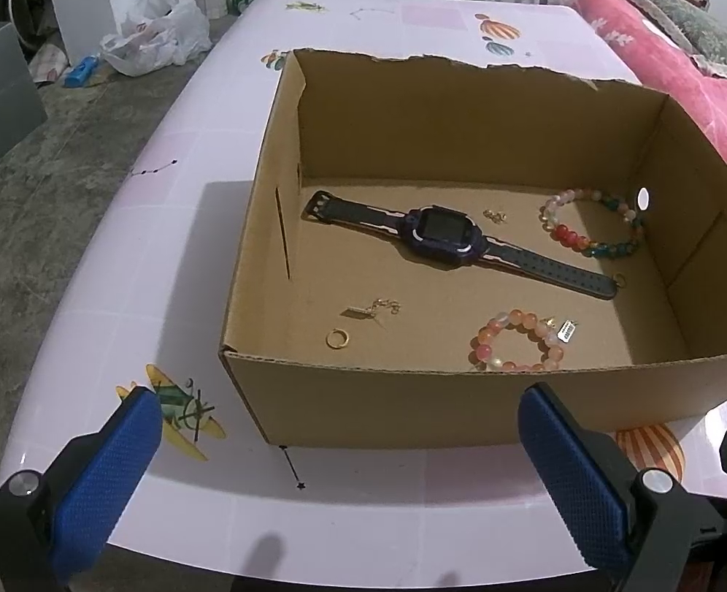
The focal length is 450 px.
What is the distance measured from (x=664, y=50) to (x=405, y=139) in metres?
0.552

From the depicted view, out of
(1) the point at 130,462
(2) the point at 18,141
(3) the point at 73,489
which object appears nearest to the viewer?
(3) the point at 73,489

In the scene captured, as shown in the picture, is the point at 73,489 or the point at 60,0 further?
the point at 60,0

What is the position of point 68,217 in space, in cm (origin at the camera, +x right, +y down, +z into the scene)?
(-73.5, -18.6, 93.2)

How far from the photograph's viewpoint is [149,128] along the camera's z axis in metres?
1.135

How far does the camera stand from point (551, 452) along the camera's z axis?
0.291 feet

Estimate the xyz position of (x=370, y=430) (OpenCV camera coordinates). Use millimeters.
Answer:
(4, 61, 198)

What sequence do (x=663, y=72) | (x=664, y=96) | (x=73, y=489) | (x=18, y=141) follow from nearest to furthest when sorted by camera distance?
1. (x=73, y=489)
2. (x=664, y=96)
3. (x=663, y=72)
4. (x=18, y=141)

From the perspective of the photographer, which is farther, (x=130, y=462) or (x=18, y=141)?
(x=18, y=141)

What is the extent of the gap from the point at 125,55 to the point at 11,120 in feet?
1.533

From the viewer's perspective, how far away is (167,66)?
4.433ft

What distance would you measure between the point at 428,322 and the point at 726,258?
212mm

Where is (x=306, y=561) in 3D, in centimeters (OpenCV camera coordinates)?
(-2.7, 13.5, 19.8)

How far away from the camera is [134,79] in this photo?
4.269 ft

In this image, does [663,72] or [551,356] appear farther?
[663,72]

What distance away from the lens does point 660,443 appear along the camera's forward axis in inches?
9.16

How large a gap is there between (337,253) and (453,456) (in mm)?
153

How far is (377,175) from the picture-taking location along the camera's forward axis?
34.1cm

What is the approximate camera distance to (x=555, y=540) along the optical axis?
20.6cm

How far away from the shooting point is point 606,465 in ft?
0.237

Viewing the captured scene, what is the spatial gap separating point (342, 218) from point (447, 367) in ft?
0.427

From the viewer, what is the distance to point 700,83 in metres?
0.460

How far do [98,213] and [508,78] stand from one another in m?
1.004
